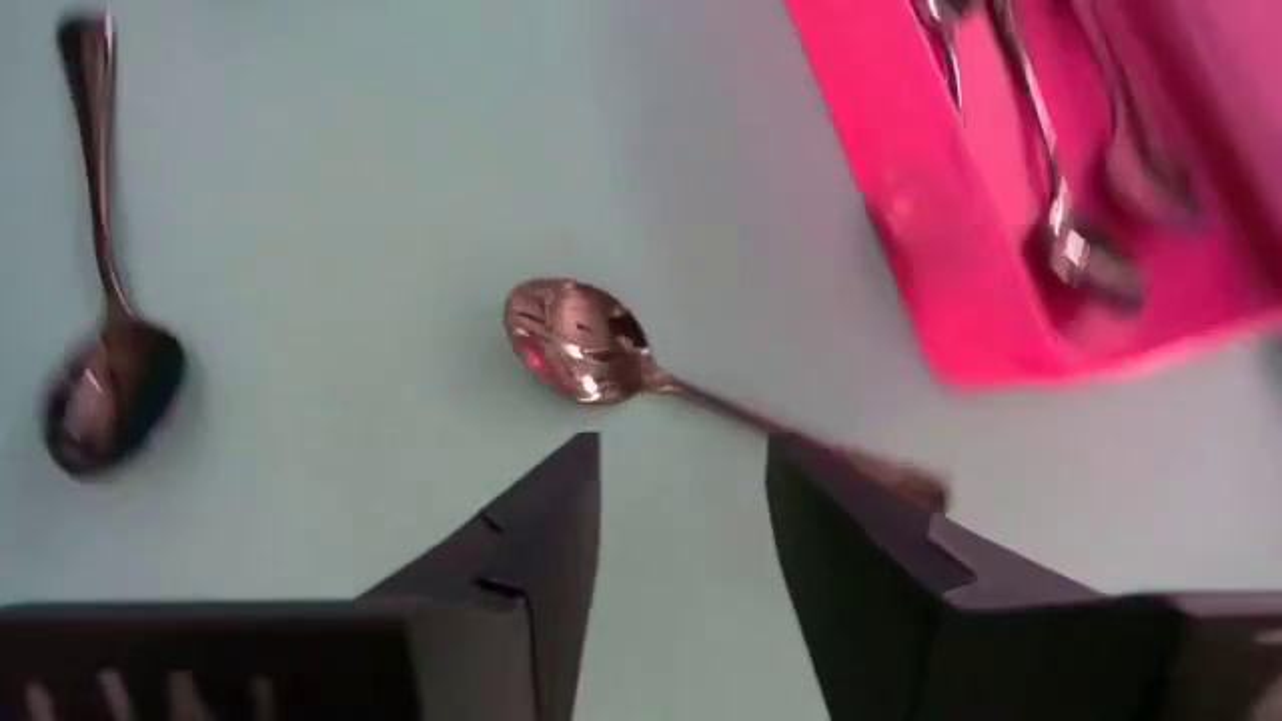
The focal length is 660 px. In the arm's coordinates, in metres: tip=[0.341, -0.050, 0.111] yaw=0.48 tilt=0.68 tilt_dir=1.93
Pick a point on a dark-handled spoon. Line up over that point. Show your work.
Dark-handled spoon: pixel (575, 337)
Going straight down, the gripper lands at: (642, 526)
Offset right in the picture ≈ -0.024 m
Offset up in the picture ≈ 0.058 m
Picture right, in the arm's axes = (cos(yaw), sin(yaw)) = (cos(0.48), sin(0.48)) = (0.887, 0.462)
Picture up, in the arm's axes = (-sin(yaw), cos(yaw)) = (-0.462, 0.887)
Move = offset right * picture right + offset up * picture up = -0.024 * (0.887, 0.462) + 0.058 * (-0.462, 0.887) = (-0.048, 0.040) m
New position = tip + move = (0.341, -0.050) + (-0.048, 0.040) = (0.293, -0.010) m
Length of the move = sqrt((-0.048)^2 + 0.040^2) = 0.062 m
Lined up already (within 0.02 m)? 0.062 >= 0.02, so no
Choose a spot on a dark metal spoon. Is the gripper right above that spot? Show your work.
Dark metal spoon: pixel (113, 391)
Going straight down, the gripper lands at: (642, 526)
Offset right in the picture ≈ -0.159 m
Offset up in the picture ≈ 0.034 m
Picture right, in the arm's axes = (cos(yaw), sin(yaw)) = (cos(0.48), sin(0.48)) = (0.887, 0.462)
Picture up, in the arm's axes = (-sin(yaw), cos(yaw)) = (-0.462, 0.887)
Move = offset right * picture right + offset up * picture up = -0.159 * (0.887, 0.462) + 0.034 * (-0.462, 0.887) = (-0.157, -0.043) m
New position = tip + move = (0.341, -0.050) + (-0.157, -0.043) = (0.184, -0.093) m
Length of the move = sqrt((-0.157)^2 + (-0.043)^2) = 0.163 m
Lined up (within 0.02 m)? 0.163 >= 0.02, so no
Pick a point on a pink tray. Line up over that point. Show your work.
Pink tray: pixel (1012, 331)
Going straight down, the gripper lands at: (642, 526)
Offset right in the picture ≈ 0.114 m
Offset up in the picture ≈ 0.058 m
Picture right, in the arm's axes = (cos(yaw), sin(yaw)) = (cos(0.48), sin(0.48)) = (0.887, 0.462)
Picture up, in the arm's axes = (-sin(yaw), cos(yaw)) = (-0.462, 0.887)
Move = offset right * picture right + offset up * picture up = 0.114 * (0.887, 0.462) + 0.058 * (-0.462, 0.887) = (0.074, 0.104) m
New position = tip + move = (0.341, -0.050) + (0.074, 0.104) = (0.415, 0.054) m
Length of the move = sqrt(0.074^2 + 0.104^2) = 0.128 m
Lined up already (within 0.02 m)? 0.128 >= 0.02, so no
